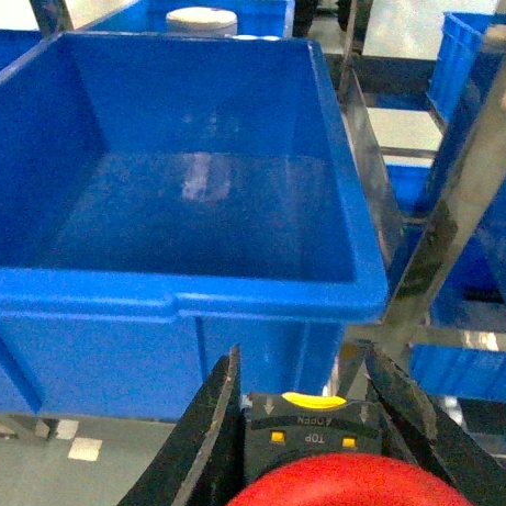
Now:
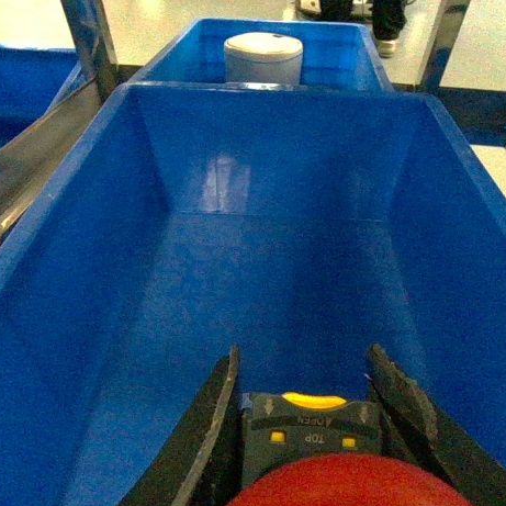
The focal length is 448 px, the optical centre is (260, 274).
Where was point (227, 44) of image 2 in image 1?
[169, 16]
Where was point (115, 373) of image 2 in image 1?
[42, 255]
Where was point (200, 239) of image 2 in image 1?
[129, 168]
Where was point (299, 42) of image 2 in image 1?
[233, 14]
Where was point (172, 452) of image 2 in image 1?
on the gripper
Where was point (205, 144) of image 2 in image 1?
[131, 85]
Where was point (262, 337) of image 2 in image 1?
[169, 233]
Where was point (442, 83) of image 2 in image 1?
[366, 53]
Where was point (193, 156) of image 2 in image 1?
[122, 97]
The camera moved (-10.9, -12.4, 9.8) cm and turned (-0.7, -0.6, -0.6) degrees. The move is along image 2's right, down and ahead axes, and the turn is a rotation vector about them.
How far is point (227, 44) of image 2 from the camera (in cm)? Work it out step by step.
In image 1: (169, 16)
Lens distortion: small
Without the rotation = (169, 16) rotated by (0.7, 0.6, 0.6) degrees = (176, 8)
Parallax in x = 176 − 227 = -51 px
Pixels from centre = 176 − 260 = -84 px
Depth = (focal length × move right − pixels from centre × move ahead) / parallax = (448 × (-10.9) − (-84) × 9.8) / (-51) = (-4883.2 − (-823.2)) / (-51) = -4060 / (-51) = 79.6 cm
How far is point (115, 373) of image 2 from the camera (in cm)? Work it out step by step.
In image 1: (42, 255)
Lens distortion: small
Without the rotation = (42, 255) rotated by (0.7, 0.6, 0.6) degrees = (48, 247)
Parallax in y = 247 − 373 = -126 px
Pixels from centre = 247 − 274 = -27 px
Depth = (focal length × move down − pixels from centre × move ahead) / parallax = (448 × (-12.4) − (-27) × 9.8) / (-126) = (-5555.2 − (-264.6)) / (-126) = -5290.6 / (-126) = 42.0 cm
